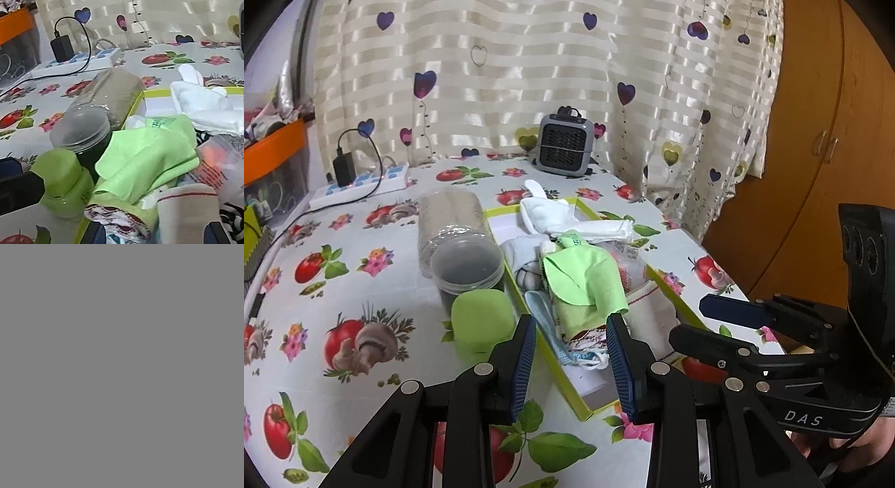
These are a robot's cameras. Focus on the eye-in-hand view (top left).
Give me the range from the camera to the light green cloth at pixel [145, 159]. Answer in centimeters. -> Looks like 17.6 cm.
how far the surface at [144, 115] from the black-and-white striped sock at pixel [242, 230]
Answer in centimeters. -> Roughly 23.6 cm.
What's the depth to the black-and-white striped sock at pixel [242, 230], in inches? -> Roughly 6.2 in from the viewpoint.
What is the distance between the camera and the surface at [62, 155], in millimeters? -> It's 244 mm away.
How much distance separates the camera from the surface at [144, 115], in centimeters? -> The camera is 37.1 cm from the surface at [144, 115].
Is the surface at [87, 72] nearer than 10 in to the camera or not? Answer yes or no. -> no
